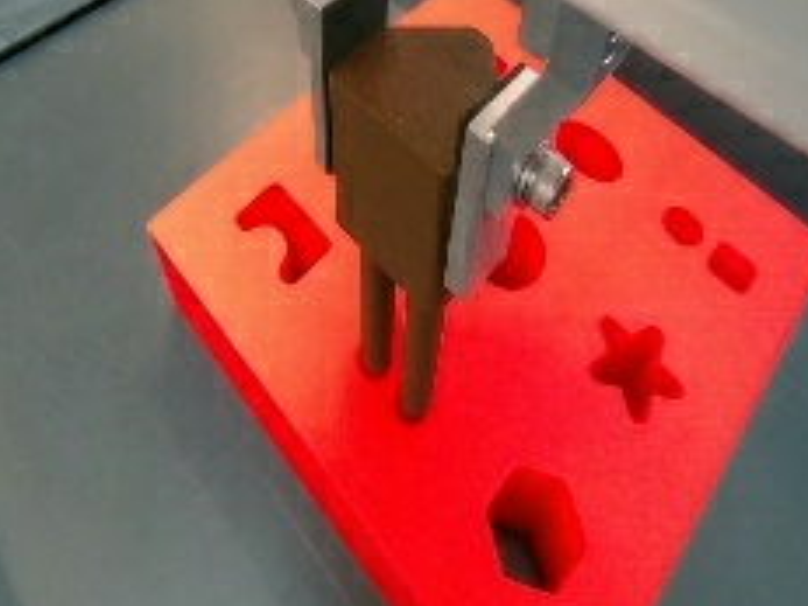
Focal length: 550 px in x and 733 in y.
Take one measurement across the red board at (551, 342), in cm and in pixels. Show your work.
Real size ≈ 24.0 cm
Edges: (322, 507), (760, 193)
Size in the image = √((760 - 322)² + (507 - 193)²) = 539 px
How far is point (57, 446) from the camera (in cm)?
25.6
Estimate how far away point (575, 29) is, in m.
0.092
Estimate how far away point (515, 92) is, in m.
0.106
